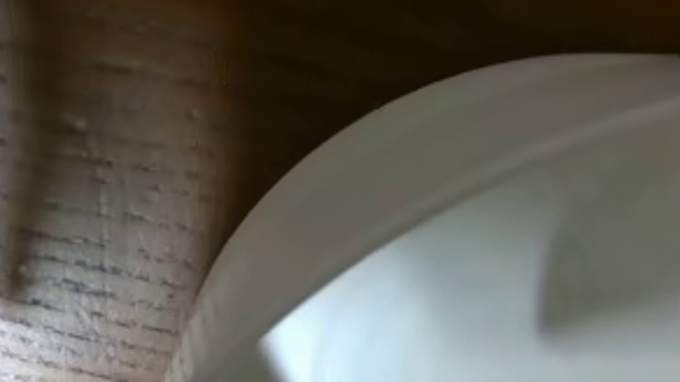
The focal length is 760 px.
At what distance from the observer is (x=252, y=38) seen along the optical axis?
0.096 meters

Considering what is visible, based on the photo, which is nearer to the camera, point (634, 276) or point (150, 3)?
point (150, 3)

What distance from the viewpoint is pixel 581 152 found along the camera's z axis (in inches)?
4.42

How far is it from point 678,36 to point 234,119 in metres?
0.059

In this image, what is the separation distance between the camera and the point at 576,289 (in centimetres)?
12.3

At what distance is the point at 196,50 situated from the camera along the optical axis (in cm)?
9.5

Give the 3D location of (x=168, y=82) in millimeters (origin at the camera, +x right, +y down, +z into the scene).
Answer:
(-22, -14, 96)

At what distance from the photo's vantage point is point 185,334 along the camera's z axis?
0.102m

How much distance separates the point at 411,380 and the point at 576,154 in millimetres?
43

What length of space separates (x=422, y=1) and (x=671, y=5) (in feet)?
0.107

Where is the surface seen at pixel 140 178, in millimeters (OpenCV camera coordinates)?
(-27, -2, 101)

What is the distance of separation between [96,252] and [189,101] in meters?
0.026

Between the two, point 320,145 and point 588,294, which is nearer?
point 320,145

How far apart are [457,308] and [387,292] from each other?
0.012 metres

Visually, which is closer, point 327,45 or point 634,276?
point 327,45

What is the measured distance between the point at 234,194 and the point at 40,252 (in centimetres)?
2.9

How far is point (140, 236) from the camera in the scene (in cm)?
10.4

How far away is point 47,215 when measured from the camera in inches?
3.94

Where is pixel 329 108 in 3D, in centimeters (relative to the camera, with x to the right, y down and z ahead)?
(-0.2, -1.1, 10.2)

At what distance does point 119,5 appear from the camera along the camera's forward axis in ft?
0.297

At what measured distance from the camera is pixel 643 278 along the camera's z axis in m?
0.124
